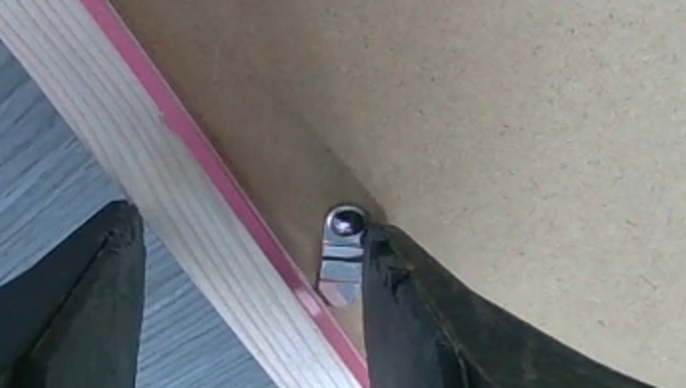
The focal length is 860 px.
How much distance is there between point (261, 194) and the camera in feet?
0.488

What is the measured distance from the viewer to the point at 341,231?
0.151 meters

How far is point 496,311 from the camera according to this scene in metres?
0.103

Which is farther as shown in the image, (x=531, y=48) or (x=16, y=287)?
(x=531, y=48)

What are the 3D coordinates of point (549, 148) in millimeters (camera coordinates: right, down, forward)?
(33, -8, 143)

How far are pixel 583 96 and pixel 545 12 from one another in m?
0.016

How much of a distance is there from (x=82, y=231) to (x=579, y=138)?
8.0 cm

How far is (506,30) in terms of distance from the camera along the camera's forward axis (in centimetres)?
13.1

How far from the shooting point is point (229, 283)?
15.2cm

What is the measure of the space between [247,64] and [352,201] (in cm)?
3.1

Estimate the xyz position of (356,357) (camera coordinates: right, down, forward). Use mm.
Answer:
(2, 31, 167)

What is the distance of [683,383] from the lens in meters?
0.174

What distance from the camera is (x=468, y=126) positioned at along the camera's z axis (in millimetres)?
141

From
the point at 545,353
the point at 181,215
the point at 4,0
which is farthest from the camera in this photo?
the point at 181,215

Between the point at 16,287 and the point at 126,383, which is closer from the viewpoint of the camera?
the point at 16,287

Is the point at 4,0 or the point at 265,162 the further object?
the point at 265,162

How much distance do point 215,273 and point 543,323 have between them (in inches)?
2.45

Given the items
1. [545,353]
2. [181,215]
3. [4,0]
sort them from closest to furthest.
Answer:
[545,353]
[4,0]
[181,215]

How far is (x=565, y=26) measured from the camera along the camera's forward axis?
0.427 feet

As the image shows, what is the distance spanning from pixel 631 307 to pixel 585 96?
0.047 meters

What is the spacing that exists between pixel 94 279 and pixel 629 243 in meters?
0.093

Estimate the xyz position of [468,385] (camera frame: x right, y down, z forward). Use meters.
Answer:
(0.011, 0.017, 0.079)

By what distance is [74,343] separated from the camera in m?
0.092
